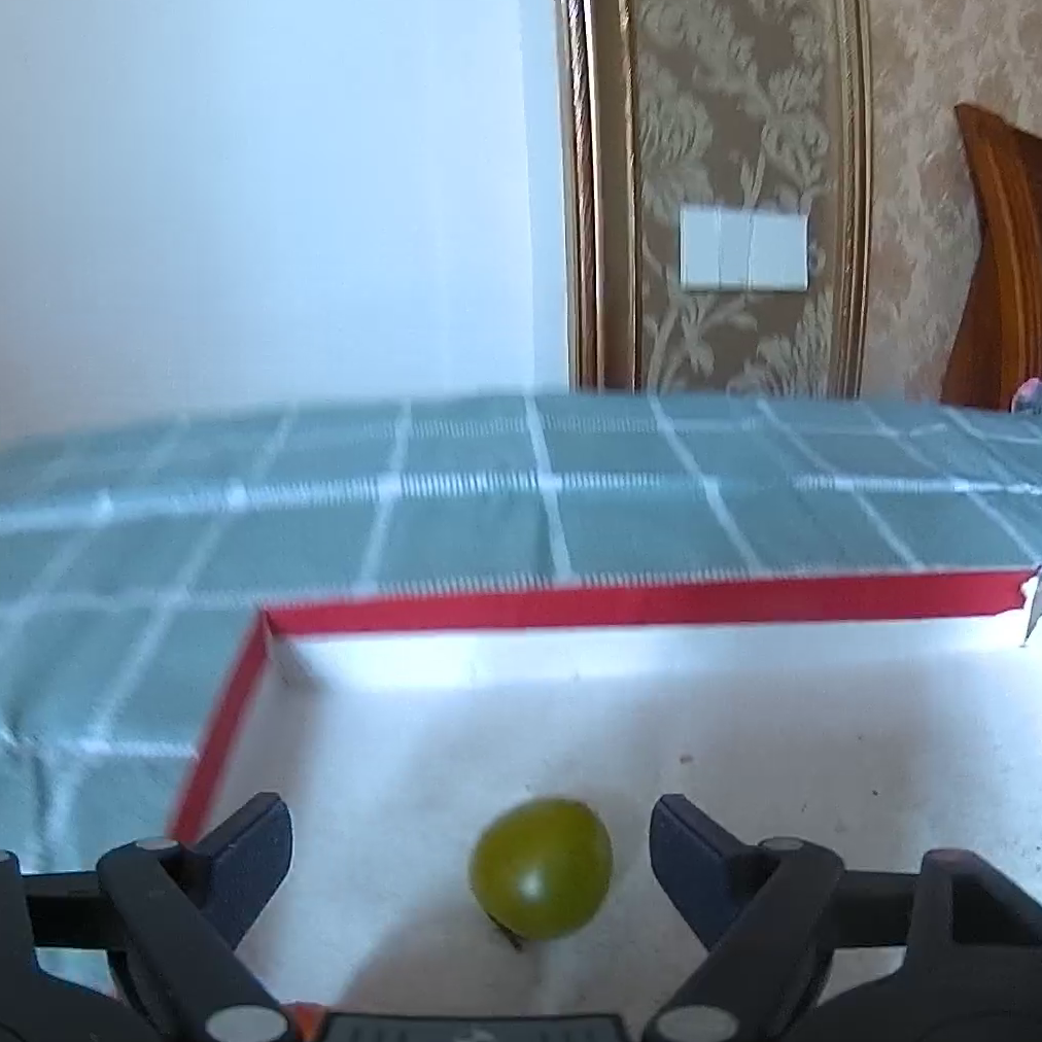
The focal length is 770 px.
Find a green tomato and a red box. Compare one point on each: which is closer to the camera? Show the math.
Green tomato: pixel (543, 882), depth: about 17.0 cm
Red box: pixel (700, 599), depth: about 26.3 cm
Compare the depths: 17.0 < 26.3
Closer: green tomato
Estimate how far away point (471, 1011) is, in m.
0.168
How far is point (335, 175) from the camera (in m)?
0.682
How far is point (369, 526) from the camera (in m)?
0.394
